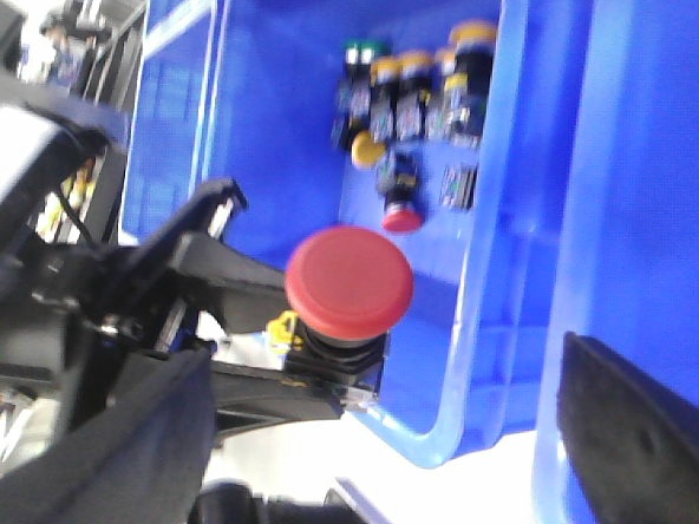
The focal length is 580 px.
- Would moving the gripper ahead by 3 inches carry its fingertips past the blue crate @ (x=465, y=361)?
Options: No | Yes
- No
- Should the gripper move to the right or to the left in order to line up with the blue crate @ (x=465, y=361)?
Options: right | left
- right
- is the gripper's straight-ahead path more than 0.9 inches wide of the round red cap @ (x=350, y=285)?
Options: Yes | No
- No
